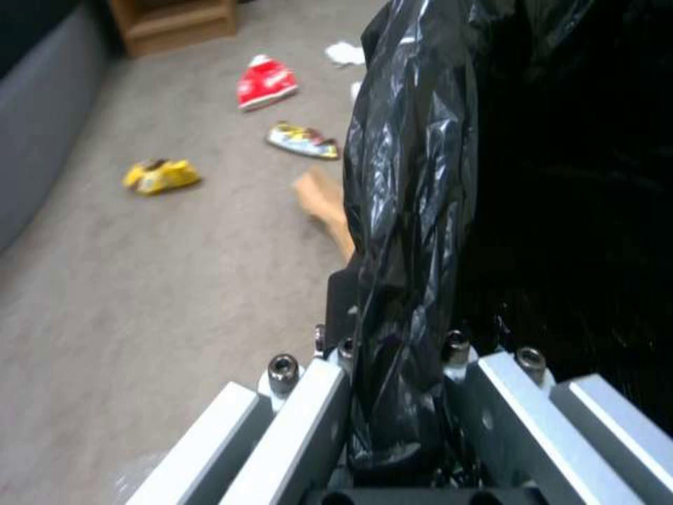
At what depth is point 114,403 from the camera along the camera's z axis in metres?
0.50

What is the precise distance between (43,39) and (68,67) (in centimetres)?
7.6

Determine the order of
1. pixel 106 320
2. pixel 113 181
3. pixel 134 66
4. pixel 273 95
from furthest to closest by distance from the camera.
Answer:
pixel 134 66
pixel 273 95
pixel 113 181
pixel 106 320

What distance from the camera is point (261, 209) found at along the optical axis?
27.60 inches

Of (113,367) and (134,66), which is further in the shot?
(134,66)

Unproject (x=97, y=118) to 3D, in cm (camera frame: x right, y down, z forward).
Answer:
(-73.9, -32.1, 104.0)

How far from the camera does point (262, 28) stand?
1.31m

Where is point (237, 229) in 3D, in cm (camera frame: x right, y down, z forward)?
(-19.6, -4.0, 67.4)

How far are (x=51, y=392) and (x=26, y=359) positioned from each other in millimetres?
91

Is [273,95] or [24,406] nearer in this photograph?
[24,406]

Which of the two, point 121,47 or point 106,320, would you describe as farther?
point 121,47

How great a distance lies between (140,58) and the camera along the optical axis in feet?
4.20

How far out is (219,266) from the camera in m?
0.62

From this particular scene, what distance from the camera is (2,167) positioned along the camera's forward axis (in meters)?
0.72

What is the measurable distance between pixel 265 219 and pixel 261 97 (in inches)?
15.19

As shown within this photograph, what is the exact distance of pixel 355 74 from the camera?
98.8 cm

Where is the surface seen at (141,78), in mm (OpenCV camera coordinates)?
(-676, -462, 1169)

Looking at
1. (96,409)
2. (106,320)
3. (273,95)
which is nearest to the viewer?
(96,409)

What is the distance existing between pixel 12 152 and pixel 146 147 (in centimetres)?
26.6

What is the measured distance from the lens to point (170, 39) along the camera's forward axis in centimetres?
128.6

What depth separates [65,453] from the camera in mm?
462

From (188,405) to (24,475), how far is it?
0.22 m

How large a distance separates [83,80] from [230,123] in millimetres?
530
